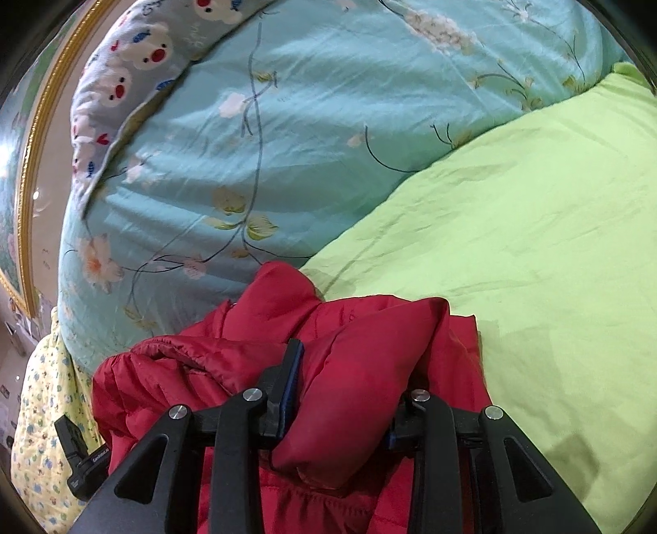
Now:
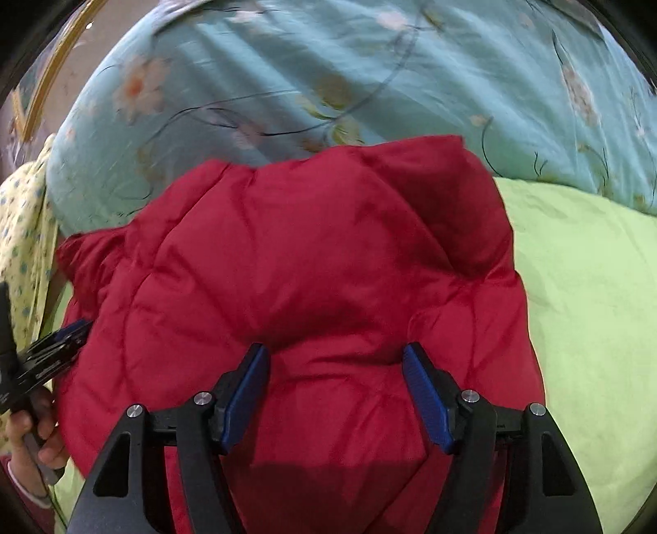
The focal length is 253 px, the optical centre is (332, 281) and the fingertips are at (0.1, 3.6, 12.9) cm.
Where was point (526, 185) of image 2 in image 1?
[443, 164]
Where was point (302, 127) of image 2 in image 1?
[224, 242]
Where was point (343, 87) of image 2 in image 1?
[232, 192]
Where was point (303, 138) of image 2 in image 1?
[231, 250]
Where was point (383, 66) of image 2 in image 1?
[249, 153]
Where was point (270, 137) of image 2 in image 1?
[209, 261]
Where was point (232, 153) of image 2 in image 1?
[192, 284]
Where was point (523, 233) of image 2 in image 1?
[458, 217]
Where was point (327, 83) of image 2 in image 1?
[219, 195]
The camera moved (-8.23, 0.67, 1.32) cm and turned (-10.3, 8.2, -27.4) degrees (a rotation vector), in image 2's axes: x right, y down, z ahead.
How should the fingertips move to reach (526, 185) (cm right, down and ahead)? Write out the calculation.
Match in image 1: (443, 164)
Lens distortion: too large to triangulate
Estimated depth ~ 20.6 cm
Right of the camera ~ 21.7 cm
Down from the camera ~ -10.7 cm
From the fingertips = (right, down, depth) - fingertips = (21.7, -10.7, 20.6) - (0.1, 3.6, 12.9) = (21.6, -14.3, 7.7) cm
If I closed now, would that point be between the fingertips? no
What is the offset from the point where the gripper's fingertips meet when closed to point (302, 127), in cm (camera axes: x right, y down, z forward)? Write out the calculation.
Match in image 1: (224, 242)
Lens distortion: significant, but it mostly cancels in the depth
Without the rotation = (224, 242) rotated by (10.3, -8.2, 27.4) degrees = (217, 128)
Shift in x = 217 - 302 = -85 px
Pixels from centre = 217 - 332 = -115 px
Depth = (focal length * move right - pixels from centre * move ahead) / shift = (253 * (-8.23) - (-115) * 1.32) / (-85) = (-2082.19 - (-151.8)) / (-85) = -1930.39 / (-85) = 22.7 cm
Right of the camera ~ -3.2 cm
Down from the camera ~ -16.0 cm
From the fingertips = (right, down, depth) - fingertips = (-3.2, -16.0, 22.7) - (0.1, 3.6, 12.9) = (-3.3, -19.6, 9.8) cm
If I closed now, would that point be between the fingertips? no
